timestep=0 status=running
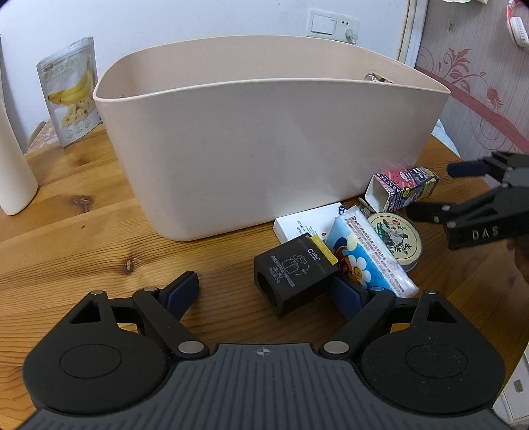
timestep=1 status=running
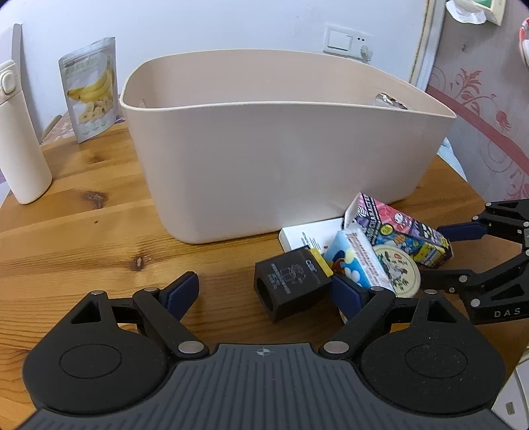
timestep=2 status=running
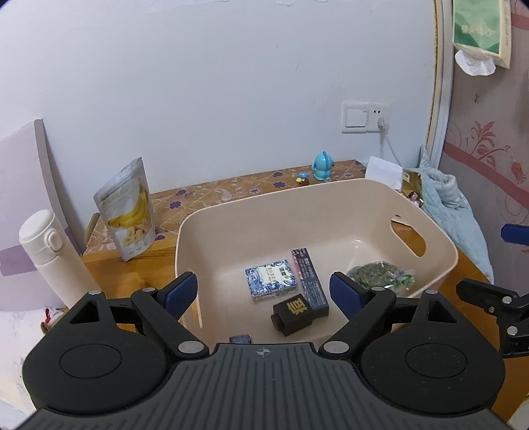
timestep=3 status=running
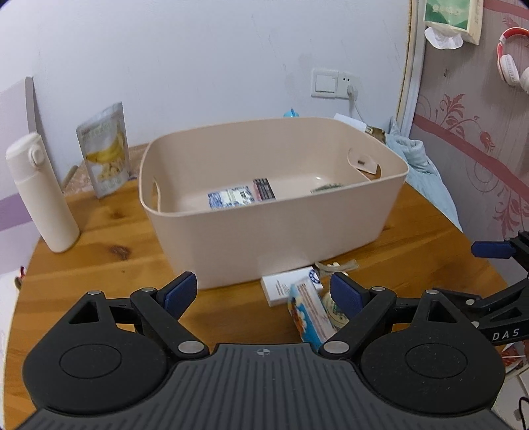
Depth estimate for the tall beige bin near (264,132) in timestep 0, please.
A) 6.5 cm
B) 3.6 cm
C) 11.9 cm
C) 11.9 cm
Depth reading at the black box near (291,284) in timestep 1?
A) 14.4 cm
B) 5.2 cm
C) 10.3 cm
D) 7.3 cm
A) 14.4 cm
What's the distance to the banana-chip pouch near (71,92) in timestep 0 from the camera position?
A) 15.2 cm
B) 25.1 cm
B) 25.1 cm
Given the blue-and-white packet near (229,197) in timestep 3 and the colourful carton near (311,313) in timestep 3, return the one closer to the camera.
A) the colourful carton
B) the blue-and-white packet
A) the colourful carton
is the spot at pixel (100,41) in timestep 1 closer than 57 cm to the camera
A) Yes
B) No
A) Yes
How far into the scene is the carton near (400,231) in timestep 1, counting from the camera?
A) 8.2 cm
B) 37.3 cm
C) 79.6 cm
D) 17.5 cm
D) 17.5 cm
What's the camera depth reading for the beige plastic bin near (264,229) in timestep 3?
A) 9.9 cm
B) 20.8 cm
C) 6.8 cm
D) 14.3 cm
B) 20.8 cm
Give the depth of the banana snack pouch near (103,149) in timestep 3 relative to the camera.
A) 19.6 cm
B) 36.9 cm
B) 36.9 cm
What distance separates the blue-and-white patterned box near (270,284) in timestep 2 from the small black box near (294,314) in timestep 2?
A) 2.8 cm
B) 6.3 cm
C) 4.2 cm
B) 6.3 cm
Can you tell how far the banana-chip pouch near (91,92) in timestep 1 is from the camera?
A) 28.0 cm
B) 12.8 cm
A) 28.0 cm
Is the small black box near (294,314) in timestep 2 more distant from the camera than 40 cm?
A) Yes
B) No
B) No
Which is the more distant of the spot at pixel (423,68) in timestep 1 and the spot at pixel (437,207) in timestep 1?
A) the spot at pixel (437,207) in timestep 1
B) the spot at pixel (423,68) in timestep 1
B) the spot at pixel (423,68) in timestep 1
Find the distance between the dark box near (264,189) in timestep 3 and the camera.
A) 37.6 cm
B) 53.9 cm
A) 37.6 cm
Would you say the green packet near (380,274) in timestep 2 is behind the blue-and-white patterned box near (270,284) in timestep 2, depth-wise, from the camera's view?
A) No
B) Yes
A) No
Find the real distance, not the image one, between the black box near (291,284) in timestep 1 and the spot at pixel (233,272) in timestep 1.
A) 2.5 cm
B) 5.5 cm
B) 5.5 cm
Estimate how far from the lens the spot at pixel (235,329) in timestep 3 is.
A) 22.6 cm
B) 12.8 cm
A) 22.6 cm
